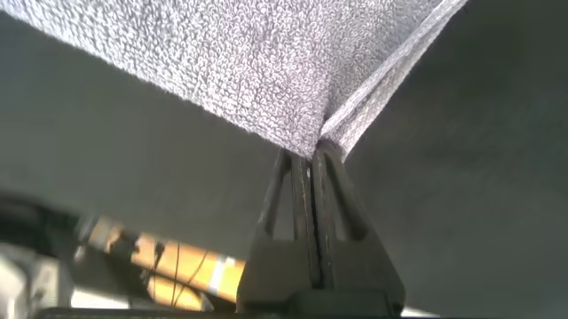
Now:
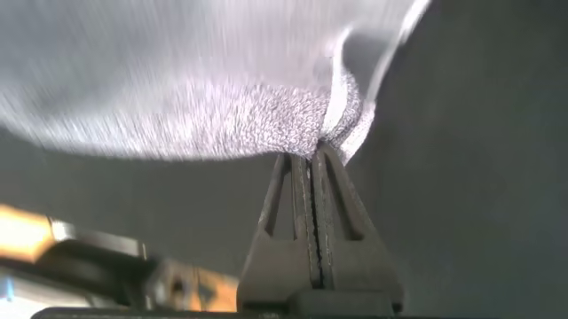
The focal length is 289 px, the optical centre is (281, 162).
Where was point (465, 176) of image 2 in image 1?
[518, 153]
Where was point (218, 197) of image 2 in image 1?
[138, 144]
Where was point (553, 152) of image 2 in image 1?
out of view
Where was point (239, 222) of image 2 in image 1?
[174, 180]
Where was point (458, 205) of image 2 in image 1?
[490, 187]
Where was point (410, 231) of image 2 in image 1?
[412, 211]
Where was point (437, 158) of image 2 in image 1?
[488, 122]
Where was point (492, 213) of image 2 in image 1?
[530, 201]
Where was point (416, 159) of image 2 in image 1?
[455, 121]
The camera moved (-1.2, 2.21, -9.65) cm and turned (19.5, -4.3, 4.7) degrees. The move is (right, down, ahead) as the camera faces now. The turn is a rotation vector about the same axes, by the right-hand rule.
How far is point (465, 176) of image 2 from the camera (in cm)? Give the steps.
In image 1: (518, 153)
Lens distortion: small
Without the rotation = (518, 153) rotated by (-19.5, 4.3, -4.7) degrees = (570, 234)
Disparity in x = 570 - 465 = 105 px
Pixels from centre = 570 - 281 = 289 px
Depth = (focal length · move right - pixels from centre · move ahead) / disparity = (289 · (-1.2) - 289 · (-9.65)) / 105 = (-346.8 - (-2788.85)) / 105 = 2442.05 / 105 = 23.3 cm
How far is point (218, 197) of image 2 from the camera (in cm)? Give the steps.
In image 1: (138, 144)
Lens distortion: small
Without the rotation = (138, 144) rotated by (-19.5, 4.3, -4.7) degrees = (162, 255)
Disparity in y = 255 - 197 = 58 px
Pixels from centre = 255 - 162 = 93 px
Depth = (focal length · move down - pixels from centre · move ahead) / disparity = (289 · 2.21 - 93 · (-9.65)) / 58 = (638.69 - (-897.45)) / 58 = 1536.14 / 58 = 26.5 cm
